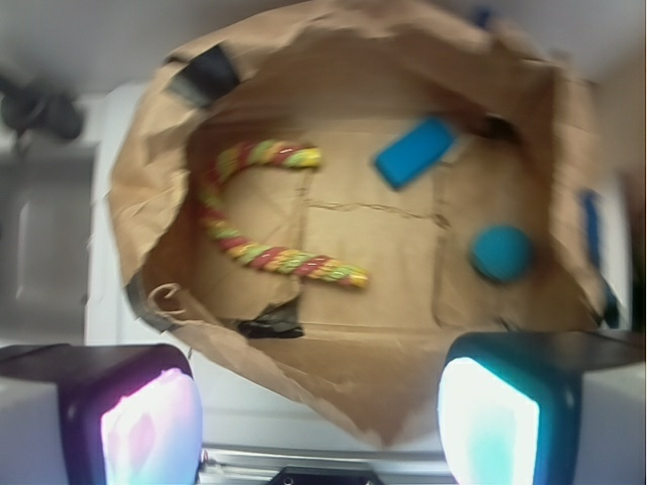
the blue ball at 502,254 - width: 0.04 m
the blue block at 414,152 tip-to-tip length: 0.07 m
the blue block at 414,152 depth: 0.24 m
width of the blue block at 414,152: 0.03 m
